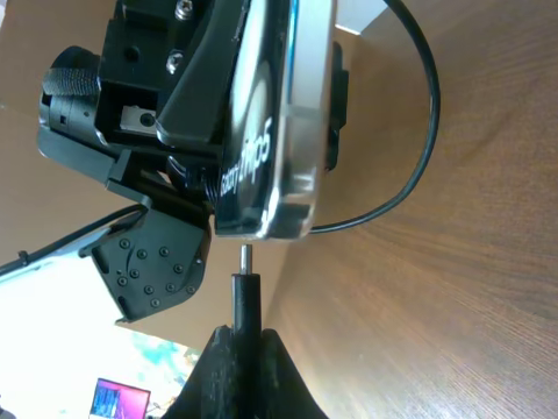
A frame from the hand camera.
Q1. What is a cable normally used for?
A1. A cable is normally used to carry power or data between devices.

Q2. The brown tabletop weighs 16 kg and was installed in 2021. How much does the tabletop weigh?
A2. The tabletop weighs 16 kg.

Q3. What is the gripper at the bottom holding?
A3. A thin black rod with a metal tip

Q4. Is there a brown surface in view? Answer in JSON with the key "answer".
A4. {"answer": "yes"}

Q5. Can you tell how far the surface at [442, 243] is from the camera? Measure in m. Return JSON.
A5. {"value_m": 0.360}

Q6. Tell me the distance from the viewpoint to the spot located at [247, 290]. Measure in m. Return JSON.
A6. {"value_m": 0.093}

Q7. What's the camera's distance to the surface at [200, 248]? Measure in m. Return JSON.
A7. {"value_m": 0.230}

